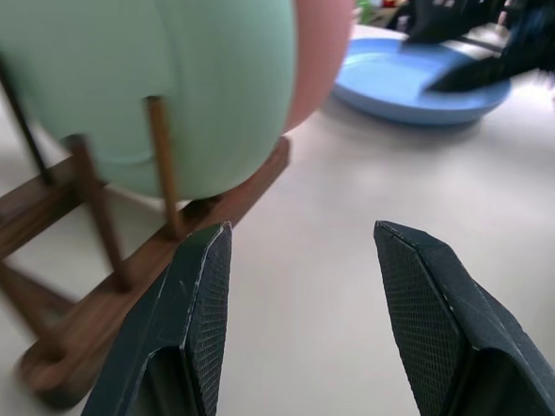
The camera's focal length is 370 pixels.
Operator: the rack seen at (x=139, y=274) further than 100 millimeters from cam
True or false?
Robot: true
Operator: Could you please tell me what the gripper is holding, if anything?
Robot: The gripper isn't holding anything; its jaws are open and empty.
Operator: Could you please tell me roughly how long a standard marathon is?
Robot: About 42.2 kilometres.
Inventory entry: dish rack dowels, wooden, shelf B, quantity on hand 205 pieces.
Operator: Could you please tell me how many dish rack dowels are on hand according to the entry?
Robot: The entry lists 205 pieces on hand.
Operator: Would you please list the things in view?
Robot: In view are a brown wooden rack holding a pale green and a pink plate, a blue plate on a white surface, black gripper jaws, and a blurry dark object at the upper right.
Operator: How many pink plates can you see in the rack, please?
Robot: One pink plate.
